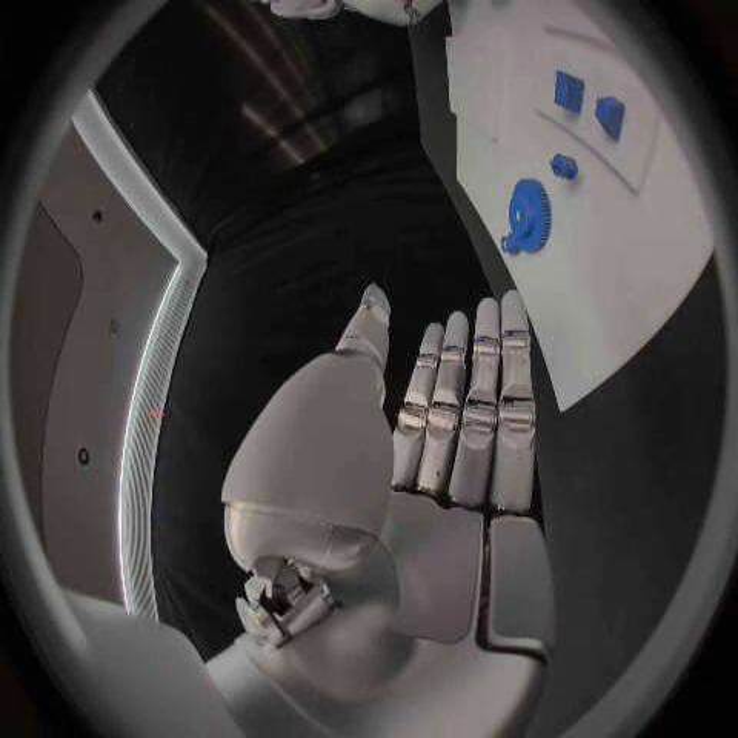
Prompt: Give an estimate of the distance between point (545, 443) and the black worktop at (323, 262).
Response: My estimate is 103 centimeters.

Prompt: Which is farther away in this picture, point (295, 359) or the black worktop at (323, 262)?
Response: The black worktop at (323, 262) is further.

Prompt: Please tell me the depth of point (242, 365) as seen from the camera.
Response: Around 91 centimeters.

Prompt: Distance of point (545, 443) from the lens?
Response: Close to 19 centimeters.

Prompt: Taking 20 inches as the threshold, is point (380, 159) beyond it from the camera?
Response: yes

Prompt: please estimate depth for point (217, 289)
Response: Depth: 124 centimeters.

